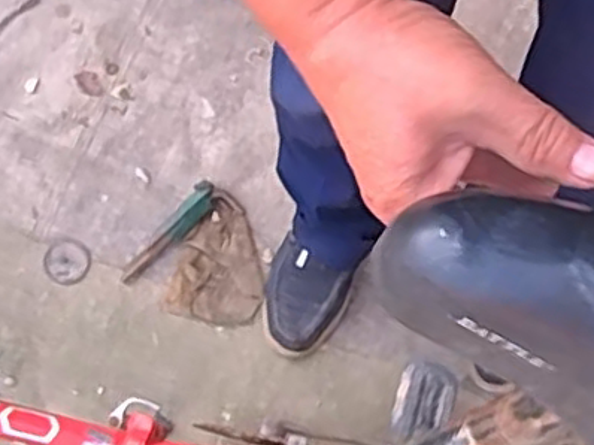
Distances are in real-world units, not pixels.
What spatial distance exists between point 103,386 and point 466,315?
80.4cm

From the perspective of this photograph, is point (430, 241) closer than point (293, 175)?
Yes

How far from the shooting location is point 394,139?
330 mm

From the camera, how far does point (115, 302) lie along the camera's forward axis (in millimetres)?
1066

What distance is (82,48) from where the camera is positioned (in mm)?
1161

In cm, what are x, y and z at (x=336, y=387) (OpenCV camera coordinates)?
(4.8, 20.2, 103.6)

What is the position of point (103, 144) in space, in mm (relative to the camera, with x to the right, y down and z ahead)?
(-259, -104, 1141)

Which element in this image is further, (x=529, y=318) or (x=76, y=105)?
(x=76, y=105)

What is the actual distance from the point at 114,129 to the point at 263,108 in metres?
0.203

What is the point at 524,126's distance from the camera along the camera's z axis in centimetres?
32.3

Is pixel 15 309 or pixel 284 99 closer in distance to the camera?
pixel 284 99

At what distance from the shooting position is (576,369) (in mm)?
290

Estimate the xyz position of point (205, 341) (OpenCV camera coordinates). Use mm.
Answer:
(-116, 149, 1065)

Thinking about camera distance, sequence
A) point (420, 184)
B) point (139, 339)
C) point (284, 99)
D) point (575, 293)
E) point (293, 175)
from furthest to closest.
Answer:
point (139, 339) > point (293, 175) > point (284, 99) > point (420, 184) > point (575, 293)

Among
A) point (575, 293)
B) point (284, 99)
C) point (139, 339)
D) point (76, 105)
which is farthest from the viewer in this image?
point (76, 105)

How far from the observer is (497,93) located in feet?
1.047

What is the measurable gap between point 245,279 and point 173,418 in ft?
0.637

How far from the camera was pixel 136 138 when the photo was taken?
1.149m

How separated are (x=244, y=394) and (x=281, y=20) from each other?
0.760m

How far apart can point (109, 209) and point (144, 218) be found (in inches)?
1.83

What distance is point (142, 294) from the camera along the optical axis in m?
1.068

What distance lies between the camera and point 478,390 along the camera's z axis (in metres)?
1.049

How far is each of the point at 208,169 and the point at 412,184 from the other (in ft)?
2.685
